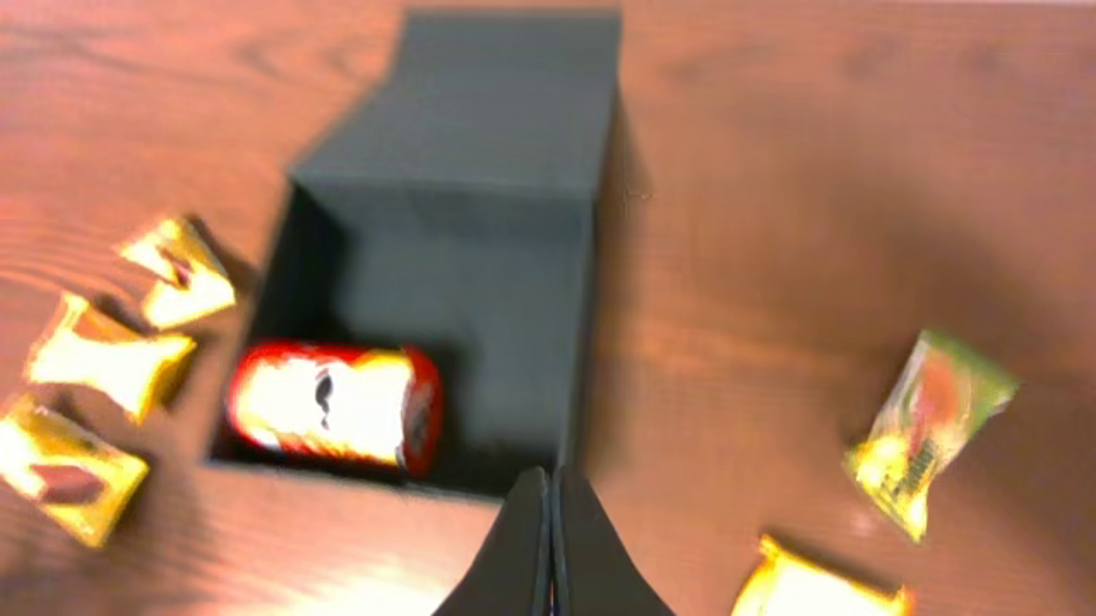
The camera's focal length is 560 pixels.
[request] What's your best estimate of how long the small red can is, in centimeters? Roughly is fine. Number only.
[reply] 12
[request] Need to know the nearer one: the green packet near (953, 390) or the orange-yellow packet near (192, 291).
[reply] green packet
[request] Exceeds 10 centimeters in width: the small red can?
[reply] No.
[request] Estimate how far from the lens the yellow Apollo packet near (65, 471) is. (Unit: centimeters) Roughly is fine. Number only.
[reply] 35
